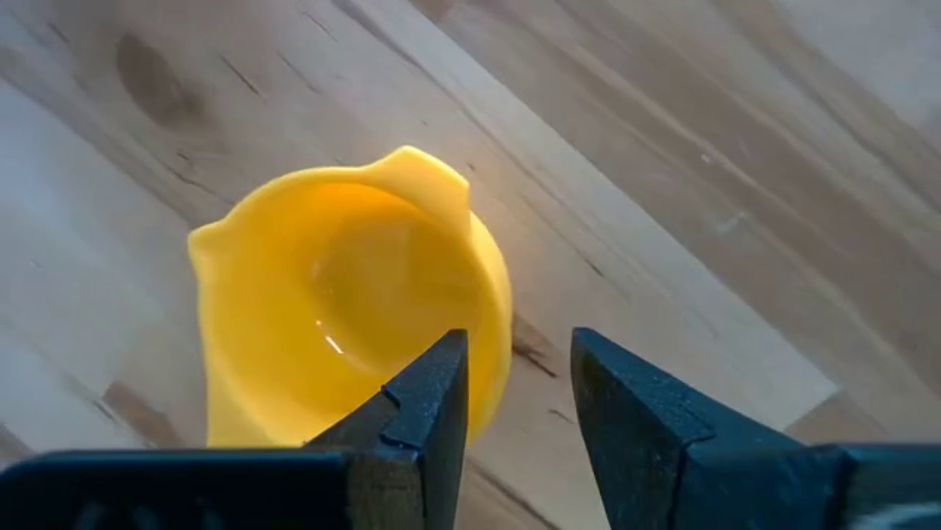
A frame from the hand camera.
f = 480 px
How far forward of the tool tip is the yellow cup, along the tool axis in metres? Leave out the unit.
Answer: 0.034
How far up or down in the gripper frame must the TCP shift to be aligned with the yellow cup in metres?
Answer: up by 0.008
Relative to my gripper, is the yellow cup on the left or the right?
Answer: left
